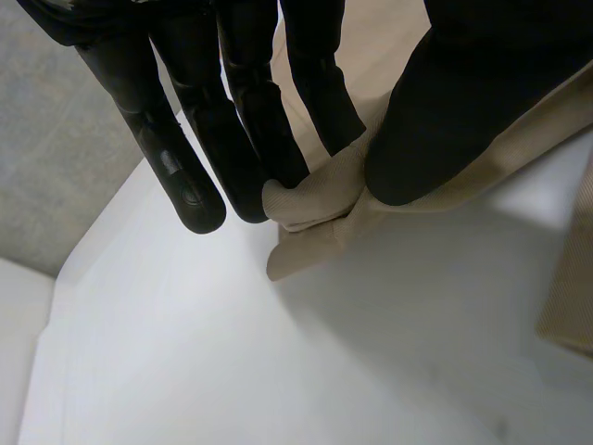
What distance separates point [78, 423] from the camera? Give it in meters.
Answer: Point [78, 423] sits about 0.270 meters away.
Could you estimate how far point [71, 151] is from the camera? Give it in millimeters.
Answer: Depth: 542 millimeters.
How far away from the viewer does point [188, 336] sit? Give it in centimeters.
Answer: Approximately 22.9 centimeters.
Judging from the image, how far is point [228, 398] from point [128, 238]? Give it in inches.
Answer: ~11.6 inches
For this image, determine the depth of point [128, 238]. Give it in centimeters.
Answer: Roughly 41.5 centimeters from the viewpoint.
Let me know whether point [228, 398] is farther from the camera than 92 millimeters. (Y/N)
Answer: Y
